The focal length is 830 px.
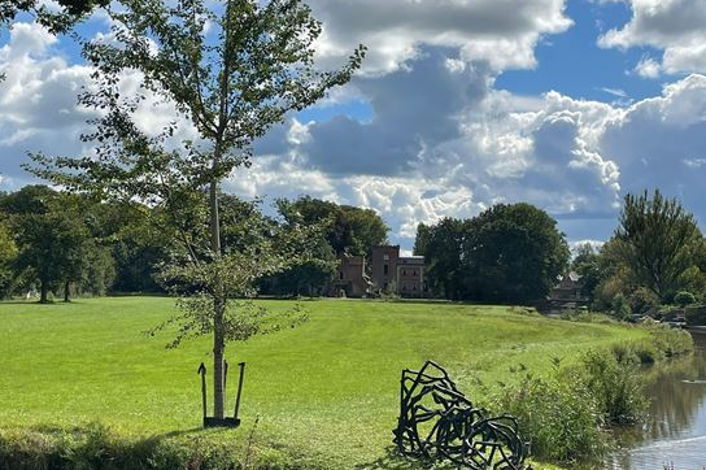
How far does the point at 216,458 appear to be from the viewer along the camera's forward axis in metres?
16.0

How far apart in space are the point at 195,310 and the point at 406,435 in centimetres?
560

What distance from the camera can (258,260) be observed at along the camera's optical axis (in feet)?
60.8

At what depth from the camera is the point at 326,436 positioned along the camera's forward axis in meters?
18.5

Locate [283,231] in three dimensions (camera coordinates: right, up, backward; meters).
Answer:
(-1.63, 0.08, -19.60)

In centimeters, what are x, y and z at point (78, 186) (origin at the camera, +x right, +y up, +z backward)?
(-600, 106, -1824)

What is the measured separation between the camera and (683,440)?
22473 mm

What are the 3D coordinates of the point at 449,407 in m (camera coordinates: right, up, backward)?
(1.94, -3.46, -16.69)

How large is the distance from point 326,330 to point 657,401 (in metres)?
31.3

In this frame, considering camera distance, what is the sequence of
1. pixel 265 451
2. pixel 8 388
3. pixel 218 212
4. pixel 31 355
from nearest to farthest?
pixel 265 451 → pixel 218 212 → pixel 8 388 → pixel 31 355

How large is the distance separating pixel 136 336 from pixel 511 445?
36.3 meters

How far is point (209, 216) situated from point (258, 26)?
4.58 m

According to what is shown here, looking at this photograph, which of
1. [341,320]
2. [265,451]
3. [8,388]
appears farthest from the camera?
[341,320]

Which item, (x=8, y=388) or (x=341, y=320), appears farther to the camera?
(x=341, y=320)

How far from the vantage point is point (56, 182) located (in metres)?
18.1

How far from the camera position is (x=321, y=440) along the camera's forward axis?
59.0 feet

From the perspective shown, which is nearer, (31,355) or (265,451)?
(265,451)

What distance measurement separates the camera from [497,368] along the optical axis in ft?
117

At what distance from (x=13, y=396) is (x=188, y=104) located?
12.0m

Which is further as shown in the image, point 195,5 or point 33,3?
point 195,5

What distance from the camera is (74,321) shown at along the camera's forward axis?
6134 centimetres

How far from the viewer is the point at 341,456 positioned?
16.8m

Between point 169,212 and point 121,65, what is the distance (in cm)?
340
